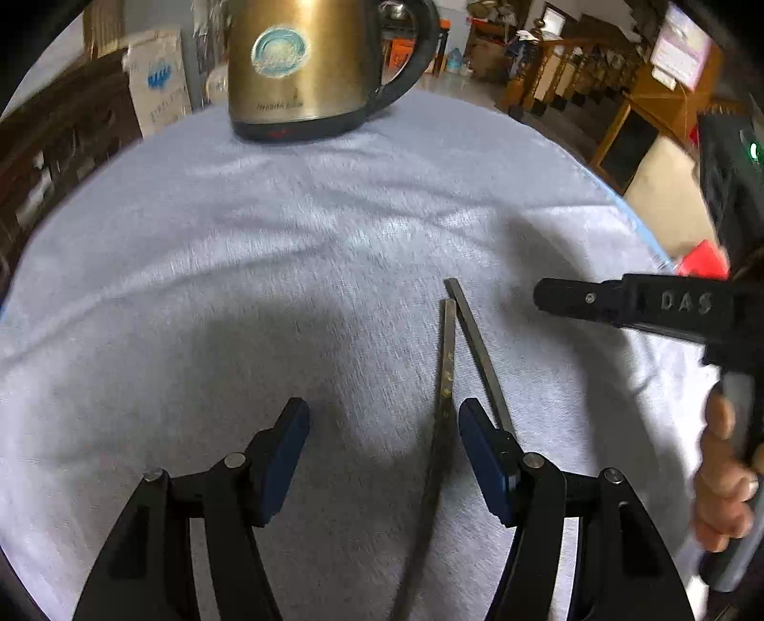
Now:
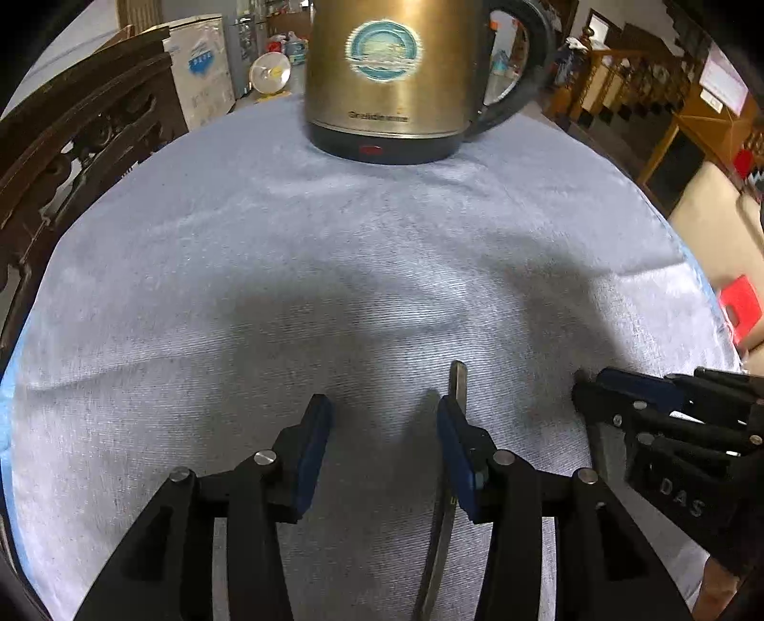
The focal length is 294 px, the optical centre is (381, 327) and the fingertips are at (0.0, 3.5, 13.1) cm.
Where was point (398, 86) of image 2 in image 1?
[292, 78]
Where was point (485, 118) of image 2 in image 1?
[382, 95]
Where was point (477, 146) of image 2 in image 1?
[381, 121]
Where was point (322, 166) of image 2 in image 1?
[239, 152]
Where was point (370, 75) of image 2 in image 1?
[269, 74]
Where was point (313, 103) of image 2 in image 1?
[233, 104]
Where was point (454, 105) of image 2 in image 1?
[346, 87]
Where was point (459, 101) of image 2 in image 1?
[350, 83]
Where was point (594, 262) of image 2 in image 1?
[492, 200]
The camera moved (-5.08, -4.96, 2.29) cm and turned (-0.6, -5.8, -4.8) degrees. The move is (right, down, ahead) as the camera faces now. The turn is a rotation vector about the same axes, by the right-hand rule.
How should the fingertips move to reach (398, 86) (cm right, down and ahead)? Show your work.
Same point in image 1: (292, 78)
Lens distortion: too large to triangulate
Depth by eye ~ 15.3 cm
Right of the camera ~ 1.2 cm
Down from the camera ~ -16.8 cm
Offset = (right, down, depth) - fingertips = (1.2, -16.8, 15.3) - (0.0, 3.5, 13.1) = (1.2, -20.3, 2.2) cm
Is that point where the fingertips would close? no
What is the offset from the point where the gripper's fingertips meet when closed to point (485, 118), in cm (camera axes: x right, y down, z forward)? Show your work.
Same point in image 1: (382, 95)
Lens distortion: too large to triangulate
Depth by eye ~ 20.9 cm
Right of the camera ~ 9.7 cm
Down from the camera ~ -19.5 cm
Offset = (right, down, depth) - fingertips = (9.7, -19.5, 20.9) - (0.0, 3.5, 13.1) = (9.7, -23.0, 7.8) cm
Is that point where the fingertips would close? no
